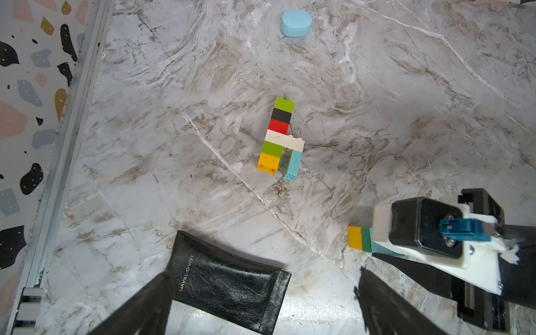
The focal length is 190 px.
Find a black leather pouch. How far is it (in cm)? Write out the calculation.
Location: (231, 286)
Edges: (169, 262), (281, 305)
Size in the image = √((281 - 169)² + (305 - 262)²) = 120 px
Actual size ≈ 17.2 cm
Depth = focal length · actual size / size in the image = 190 · 17.2 / 120 = 27.2 cm
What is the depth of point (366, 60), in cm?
39.9
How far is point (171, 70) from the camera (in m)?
0.351
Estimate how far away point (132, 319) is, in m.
0.067
